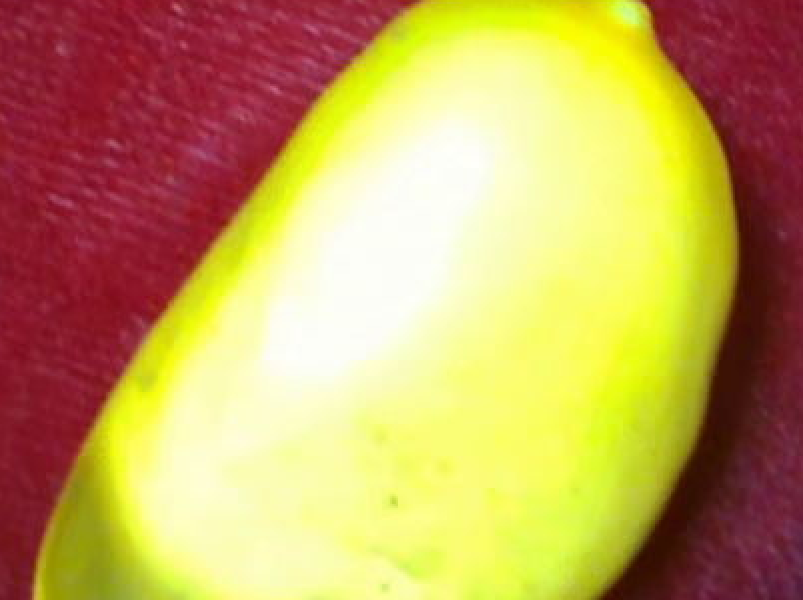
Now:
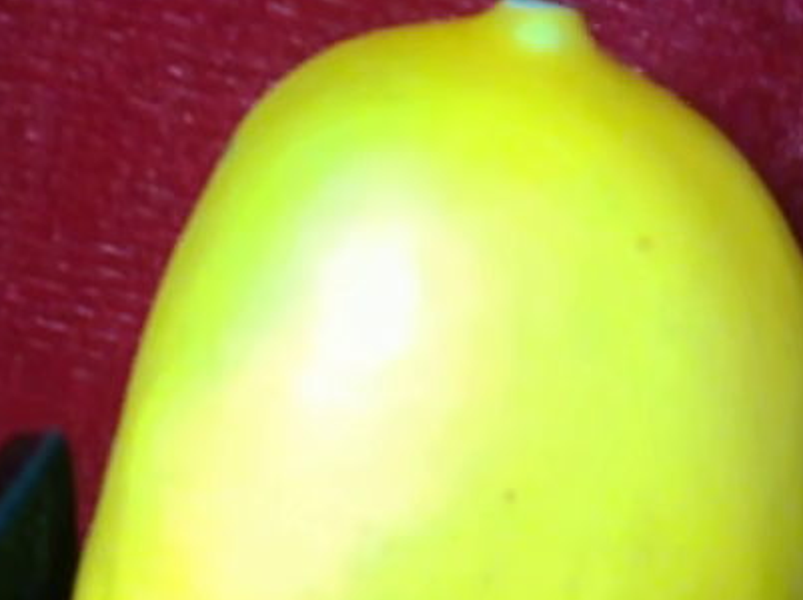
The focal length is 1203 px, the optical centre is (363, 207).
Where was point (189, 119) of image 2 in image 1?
[184, 44]
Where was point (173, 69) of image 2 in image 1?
[175, 4]
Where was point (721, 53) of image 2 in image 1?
hidden
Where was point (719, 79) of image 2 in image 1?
hidden
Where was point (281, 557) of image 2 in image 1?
[241, 293]
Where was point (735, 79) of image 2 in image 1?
hidden
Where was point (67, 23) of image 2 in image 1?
out of view
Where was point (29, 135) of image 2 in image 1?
[58, 47]
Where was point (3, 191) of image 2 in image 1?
[34, 89]
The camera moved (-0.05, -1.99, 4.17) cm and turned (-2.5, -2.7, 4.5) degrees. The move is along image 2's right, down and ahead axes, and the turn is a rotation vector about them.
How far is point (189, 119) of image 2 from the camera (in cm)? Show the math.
Same point in image 1: (184, 44)
Lens distortion: small
Corrected for the turn = (184, 44) rotated by (2.5, 2.7, -4.5) degrees = (226, 4)
Disparity in y = 4 − 119 = -115 px
Pixels from centre = 4 − 207 = -203 px
Depth = (focal length × move down − pixels from centre × move ahead) ÷ disparity = (1203 × (-1.99) − (-203) × 4.17) ÷ (-115) = (-2393.97 − (-846.51)) ÷ (-115) = -1547.46 ÷ (-115) = 13.5 cm
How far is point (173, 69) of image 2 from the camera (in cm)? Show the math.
Same point in image 1: (175, 4)
Lens distortion: small
Corrected for the turn = (175, 4) rotated by (2.5, 2.7, -4.5) degrees = (214, -36)
Disparity in y = -36 − 69 = -105 px
Pixels from centre = -36 − 207 = -243 px
Depth = (focal length × move down − pixels from centre × move ahead) ÷ disparity = (1203 × (-1.99) − (-243) × 4.17) ÷ (-105) = (-2393.97 − (-1013.31)) ÷ (-105) = -1380.66 ÷ (-105) = 13.1 cm
